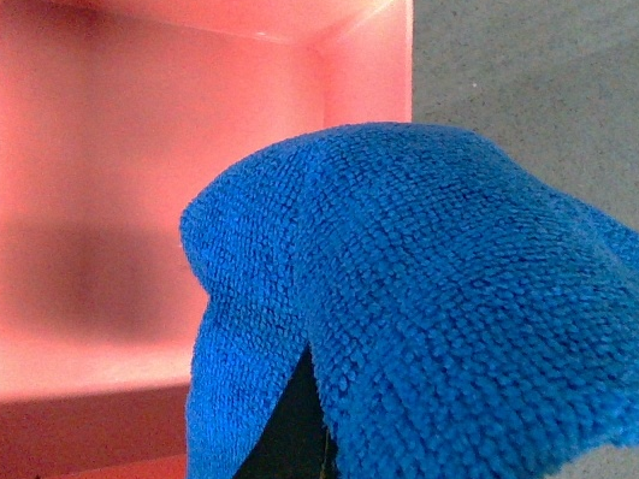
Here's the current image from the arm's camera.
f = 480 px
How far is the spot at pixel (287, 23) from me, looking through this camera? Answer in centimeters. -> 32.6 cm
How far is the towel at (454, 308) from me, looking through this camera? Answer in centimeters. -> 6.8 cm
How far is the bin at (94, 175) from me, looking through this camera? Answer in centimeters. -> 29.6 cm
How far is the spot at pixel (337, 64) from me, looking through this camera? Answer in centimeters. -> 34.9 cm
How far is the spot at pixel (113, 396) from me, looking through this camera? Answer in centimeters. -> 30.0 cm
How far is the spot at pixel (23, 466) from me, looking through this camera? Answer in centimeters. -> 27.5 cm
